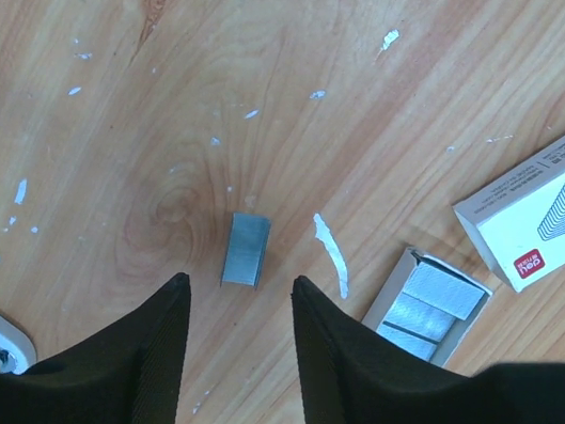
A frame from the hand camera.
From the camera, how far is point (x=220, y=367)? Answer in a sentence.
Point (x=220, y=367) lies at roughly 17.3 cm from the camera.

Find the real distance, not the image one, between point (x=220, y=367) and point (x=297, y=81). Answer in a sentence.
Point (x=297, y=81) lies at a distance from point (x=220, y=367) of about 10.7 cm.

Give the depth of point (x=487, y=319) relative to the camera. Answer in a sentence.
Point (x=487, y=319) has a depth from the camera of 17.8 cm.

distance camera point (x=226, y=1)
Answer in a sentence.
From where the picture was taken, point (x=226, y=1) is about 13.4 cm away.

